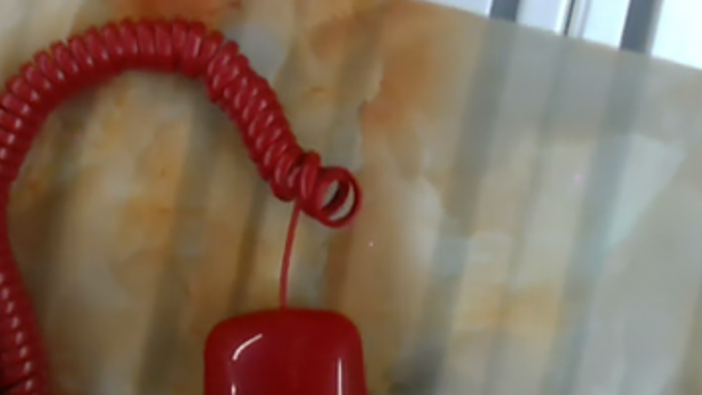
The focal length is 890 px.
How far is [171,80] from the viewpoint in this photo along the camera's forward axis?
27.1cm

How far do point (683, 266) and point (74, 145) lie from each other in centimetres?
18.7

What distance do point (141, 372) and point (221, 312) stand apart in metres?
0.030

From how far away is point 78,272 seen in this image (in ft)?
0.873

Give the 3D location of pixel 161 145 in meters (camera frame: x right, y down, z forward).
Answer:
(-0.057, -0.016, 0.270)

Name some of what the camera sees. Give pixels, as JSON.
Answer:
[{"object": "coiled cord", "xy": [30, 88]}]

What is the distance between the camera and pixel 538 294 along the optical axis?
27.4cm

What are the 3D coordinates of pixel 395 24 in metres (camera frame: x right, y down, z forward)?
(0.013, -0.052, 0.275)

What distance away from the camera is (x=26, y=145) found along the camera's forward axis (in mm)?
257

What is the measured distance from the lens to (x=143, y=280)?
0.267m

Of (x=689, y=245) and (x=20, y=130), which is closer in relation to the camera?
(x=20, y=130)

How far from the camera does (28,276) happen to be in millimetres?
265

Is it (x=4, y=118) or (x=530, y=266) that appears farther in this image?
(x=530, y=266)

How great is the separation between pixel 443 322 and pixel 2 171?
137 millimetres

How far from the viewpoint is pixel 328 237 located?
0.271 metres

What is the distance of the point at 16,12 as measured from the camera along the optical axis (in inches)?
10.59

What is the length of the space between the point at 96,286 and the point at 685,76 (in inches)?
7.43

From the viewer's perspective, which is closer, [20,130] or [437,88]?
[20,130]
